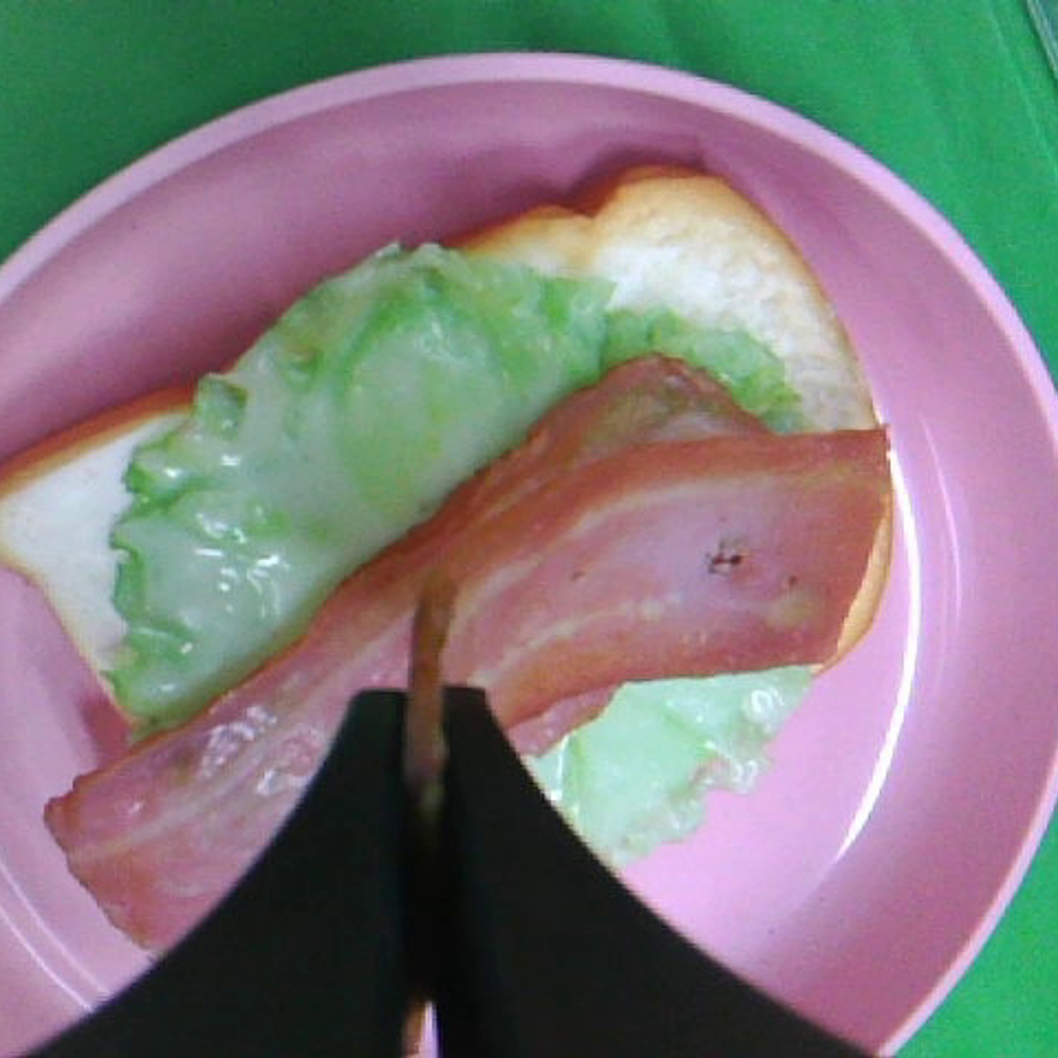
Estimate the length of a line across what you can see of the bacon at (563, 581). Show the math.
Actual span ≈ 14.3 cm
Edges: (49, 804), (884, 443)
Span in pixels = √((884 − 49)² + (804 − 443)²) = 910 px
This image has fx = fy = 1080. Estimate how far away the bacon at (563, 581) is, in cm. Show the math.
Depth = focal length × actual span / span in pixels = 1080 × 14.3 / 910 = 17.0 cm
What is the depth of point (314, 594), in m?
0.17
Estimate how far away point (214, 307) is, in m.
0.17
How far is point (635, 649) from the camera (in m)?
0.17
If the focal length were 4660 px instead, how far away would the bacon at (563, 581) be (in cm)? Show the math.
Depth = focal length × actual span / span in pixels = 4660 × 14.3 / 910 = 73.2 cm
